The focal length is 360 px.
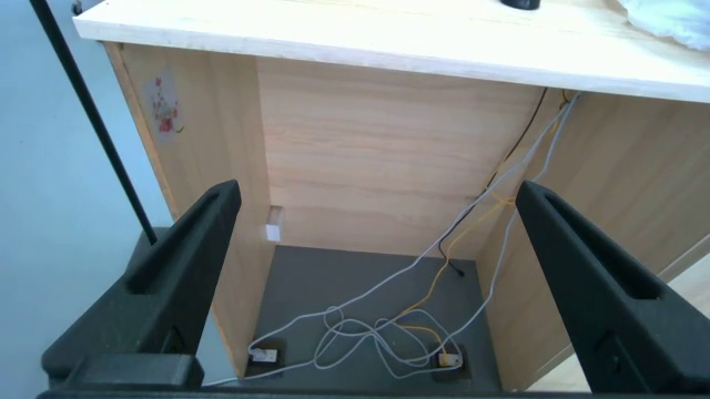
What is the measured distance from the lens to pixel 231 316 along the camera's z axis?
81.7cm

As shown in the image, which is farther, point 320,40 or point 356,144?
point 356,144

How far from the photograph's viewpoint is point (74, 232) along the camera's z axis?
1181mm

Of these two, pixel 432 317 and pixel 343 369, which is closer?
pixel 343 369

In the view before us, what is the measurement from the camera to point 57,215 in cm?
123.4

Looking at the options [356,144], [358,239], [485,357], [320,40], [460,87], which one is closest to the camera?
[320,40]

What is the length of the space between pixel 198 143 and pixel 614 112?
0.779 metres

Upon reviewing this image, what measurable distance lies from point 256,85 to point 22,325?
3.100ft

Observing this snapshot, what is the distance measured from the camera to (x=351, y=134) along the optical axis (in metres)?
0.971

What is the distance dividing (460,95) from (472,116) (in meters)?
0.069

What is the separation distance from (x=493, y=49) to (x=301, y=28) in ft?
0.587

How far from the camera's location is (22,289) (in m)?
1.055

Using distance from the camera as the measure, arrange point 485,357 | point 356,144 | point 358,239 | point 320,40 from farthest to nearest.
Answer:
1. point 358,239
2. point 485,357
3. point 356,144
4. point 320,40

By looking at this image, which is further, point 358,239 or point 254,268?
point 358,239

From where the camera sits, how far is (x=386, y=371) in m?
1.067

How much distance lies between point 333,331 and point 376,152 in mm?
558

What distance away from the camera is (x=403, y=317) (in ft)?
3.830

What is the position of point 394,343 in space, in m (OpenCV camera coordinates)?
(0.117, 0.420, 1.117)

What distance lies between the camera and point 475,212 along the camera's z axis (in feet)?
3.776

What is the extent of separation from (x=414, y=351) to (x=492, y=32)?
0.959 meters

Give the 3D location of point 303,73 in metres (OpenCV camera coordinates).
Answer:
(-0.122, -0.307, 0.856)

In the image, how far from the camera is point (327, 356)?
3.541 feet

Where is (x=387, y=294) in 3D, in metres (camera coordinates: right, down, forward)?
(0.105, 0.295, 1.213)
